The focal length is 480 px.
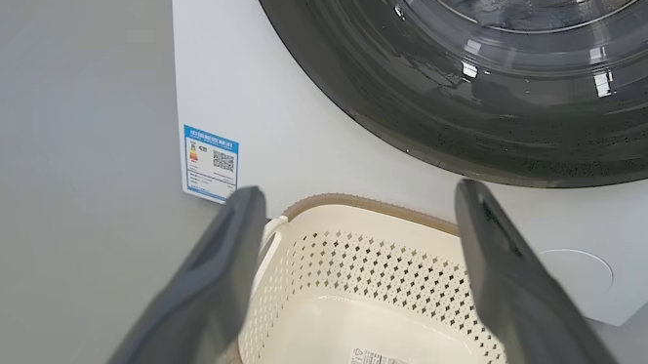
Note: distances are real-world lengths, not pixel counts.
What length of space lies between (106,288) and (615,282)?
0.549 metres

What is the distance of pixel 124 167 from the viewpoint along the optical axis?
2.152ft

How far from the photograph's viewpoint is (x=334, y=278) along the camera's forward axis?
0.562 m

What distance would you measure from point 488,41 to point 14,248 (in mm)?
538

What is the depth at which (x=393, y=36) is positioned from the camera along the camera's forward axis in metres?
0.377

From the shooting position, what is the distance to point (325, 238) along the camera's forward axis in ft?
1.719

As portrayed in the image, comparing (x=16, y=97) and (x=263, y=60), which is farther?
(x=16, y=97)

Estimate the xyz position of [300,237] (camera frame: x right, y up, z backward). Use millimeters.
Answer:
(-24, -56, -505)

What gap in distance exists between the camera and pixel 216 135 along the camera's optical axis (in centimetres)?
53.0

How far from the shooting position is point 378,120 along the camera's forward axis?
411 mm

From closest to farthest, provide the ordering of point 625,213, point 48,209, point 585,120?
point 585,120
point 625,213
point 48,209

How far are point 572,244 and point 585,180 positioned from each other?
132 mm

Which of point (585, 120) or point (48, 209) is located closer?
point (585, 120)

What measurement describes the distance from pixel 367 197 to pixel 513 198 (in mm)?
154

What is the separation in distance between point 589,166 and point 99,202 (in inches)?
21.45

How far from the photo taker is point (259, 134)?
1.673 feet

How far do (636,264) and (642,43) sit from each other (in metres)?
0.257

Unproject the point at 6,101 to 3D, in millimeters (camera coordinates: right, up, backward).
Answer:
(-450, 116, -701)

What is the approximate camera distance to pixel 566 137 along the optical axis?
1.223ft

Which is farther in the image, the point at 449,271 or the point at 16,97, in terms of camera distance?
the point at 16,97

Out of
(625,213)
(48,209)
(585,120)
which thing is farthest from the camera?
(48,209)

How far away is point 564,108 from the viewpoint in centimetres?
36.5

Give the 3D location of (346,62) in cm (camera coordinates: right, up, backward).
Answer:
(1.8, 9.7, -38.3)
